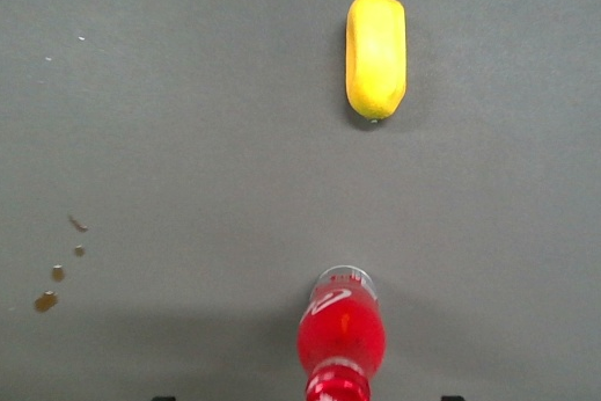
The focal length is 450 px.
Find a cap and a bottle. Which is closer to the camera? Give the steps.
Cap: at (338, 391), depth ≈ 17.8 cm
Bottle: at (341, 329), depth ≈ 22.3 cm
Comparison: 17.8 < 22.3
Closer to the camera: cap
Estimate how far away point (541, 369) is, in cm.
37.2
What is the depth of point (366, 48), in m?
0.297
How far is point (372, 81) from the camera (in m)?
0.303
